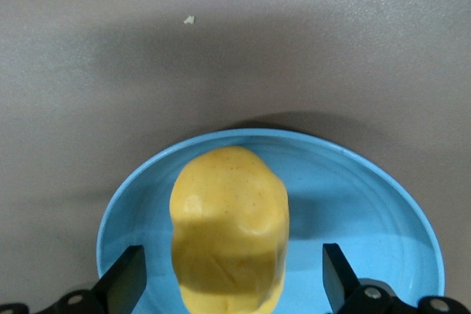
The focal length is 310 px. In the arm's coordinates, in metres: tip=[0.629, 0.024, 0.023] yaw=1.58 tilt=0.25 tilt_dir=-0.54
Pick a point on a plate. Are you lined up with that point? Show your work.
Plate: at (345, 202)
Going straight down, the gripper lands at: (234, 251)
Offset right in the picture ≈ 0.060 m
Offset up in the picture ≈ 0.019 m
Picture right, in the arm's axes = (cos(yaw), sin(yaw)) = (cos(1.58), sin(1.58)) = (-0.009, 1.000)
Picture up, in the arm's axes = (-sin(yaw), cos(yaw)) = (-1.000, -0.009)
Move = offset right · picture right + offset up · picture up = 0.060 · (-0.009, 1.000) + 0.019 · (-1.000, -0.009) = (-0.020, 0.060) m
Goal = tip + move = (0.629, 0.024) + (-0.020, 0.060) = (0.609, 0.084) m
Distance to move = √((-0.020)² + 0.060²) = 0.063 m
Lined up (within 0.02 m)? 0.063 ≥ 0.02, so no
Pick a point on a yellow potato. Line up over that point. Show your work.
Yellow potato: at (229, 201)
Going straight down, the gripper lands at: (234, 251)
Offset right in the picture ≈ 0.002 m
Offset up in the picture ≈ 0.041 m
Picture right, in the arm's axes = (cos(yaw), sin(yaw)) = (cos(1.58), sin(1.58)) = (-0.009, 1.000)
Picture up, in the arm's axes = (-sin(yaw), cos(yaw)) = (-1.000, -0.009)
Move = offset right · picture right + offset up · picture up = 0.002 · (-0.009, 1.000) + 0.041 · (-1.000, -0.009) = (-0.041, 0.002) m
Goal = tip + move = (0.629, 0.024) + (-0.041, 0.002) = (0.588, 0.026) m
Distance to move = √((-0.041)² + 0.002²) = 0.041 m
Lined up before moving (within 0.02 m)? 0.041 ≥ 0.02, so no
